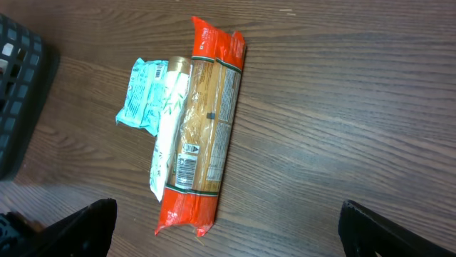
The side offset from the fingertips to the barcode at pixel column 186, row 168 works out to 5.3 cm left.
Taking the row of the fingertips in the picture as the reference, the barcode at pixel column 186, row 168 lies above it.
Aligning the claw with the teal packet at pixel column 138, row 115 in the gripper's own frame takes 14.6 cm left and 6.9 cm down.
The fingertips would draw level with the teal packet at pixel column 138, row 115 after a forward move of 28.2 cm.
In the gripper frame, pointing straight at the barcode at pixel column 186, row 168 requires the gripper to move down.
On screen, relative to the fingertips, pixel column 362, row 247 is lower.
